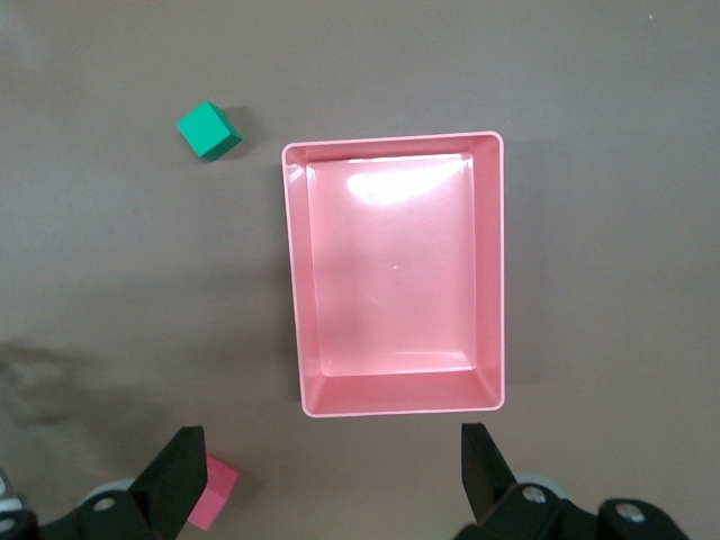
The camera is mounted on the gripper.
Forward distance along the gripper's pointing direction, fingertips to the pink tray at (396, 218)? The remaining forward travel before the fingers are even with the pink tray at (396, 218) is 42.9 cm.
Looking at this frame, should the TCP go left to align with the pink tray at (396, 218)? No.
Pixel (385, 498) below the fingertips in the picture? Yes.
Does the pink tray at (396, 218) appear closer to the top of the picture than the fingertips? Yes.
